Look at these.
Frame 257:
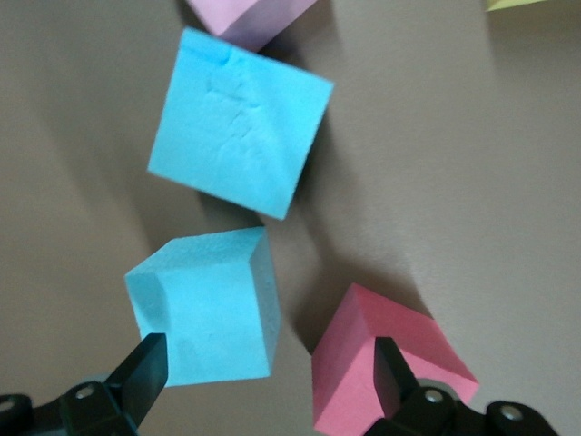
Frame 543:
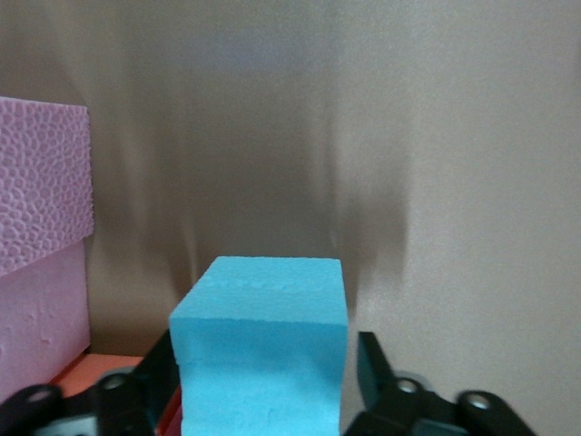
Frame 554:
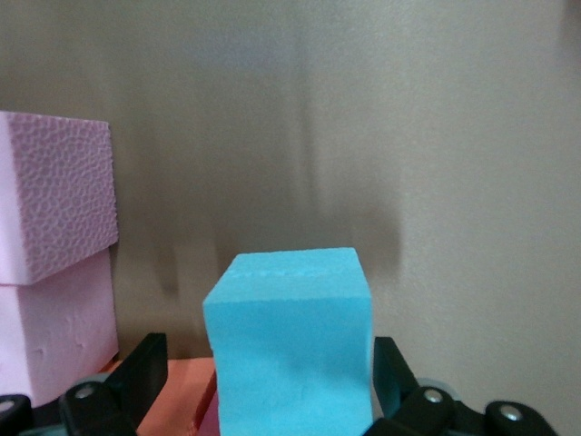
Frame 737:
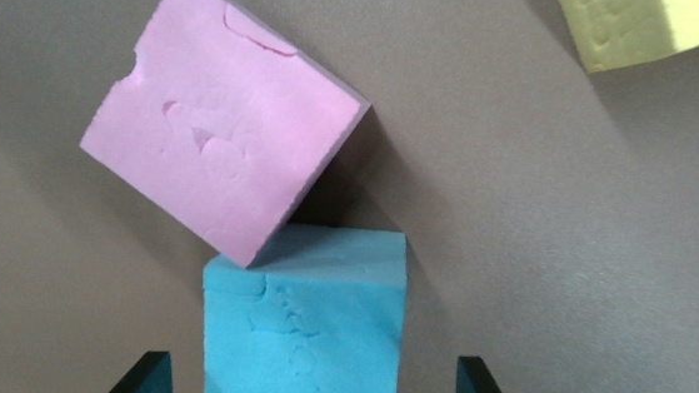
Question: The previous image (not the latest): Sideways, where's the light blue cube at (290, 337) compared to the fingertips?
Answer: Right: 0.4 in

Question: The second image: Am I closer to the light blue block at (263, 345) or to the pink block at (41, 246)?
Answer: The light blue block

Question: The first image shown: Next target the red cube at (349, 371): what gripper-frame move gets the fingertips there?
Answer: Right: 1.5 in, down: 0.3 in, back: 0.0 in

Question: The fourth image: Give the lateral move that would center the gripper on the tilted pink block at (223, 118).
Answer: Left: 0.9 in

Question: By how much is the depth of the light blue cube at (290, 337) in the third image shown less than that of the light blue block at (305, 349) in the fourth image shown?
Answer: 1.0 in

